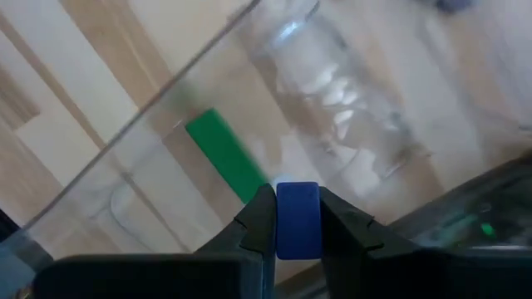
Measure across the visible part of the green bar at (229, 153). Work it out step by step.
Physical size: about 2.6 cm
Edge pixels: (213, 166), (241, 144)
Size in the image = sqrt((241 - 213)^2 + (166 - 144)^2) = 36 px
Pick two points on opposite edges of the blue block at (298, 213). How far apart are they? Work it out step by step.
Physical size: about 2.4 cm
Edge pixels: (298, 183), (298, 259)
Size in the image = 259 - 183 = 76 px
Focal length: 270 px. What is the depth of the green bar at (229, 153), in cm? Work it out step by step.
Depth = focal length * physical size / size in the image = 270 * 2.6 / 36 = 19.5 cm
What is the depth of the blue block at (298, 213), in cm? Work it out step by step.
Depth = focal length * physical size / size in the image = 270 * 2.4 / 76 = 8.5 cm
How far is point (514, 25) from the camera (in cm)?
20.0
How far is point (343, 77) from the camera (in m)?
0.203
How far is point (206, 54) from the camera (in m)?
0.191
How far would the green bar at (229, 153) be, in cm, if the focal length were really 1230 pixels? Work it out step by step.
Depth = focal length * physical size / size in the image = 1230 * 2.6 / 36 = 88.8 cm
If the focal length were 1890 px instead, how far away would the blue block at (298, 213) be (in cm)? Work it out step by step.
Depth = focal length * physical size / size in the image = 1890 * 2.4 / 76 = 59.7 cm
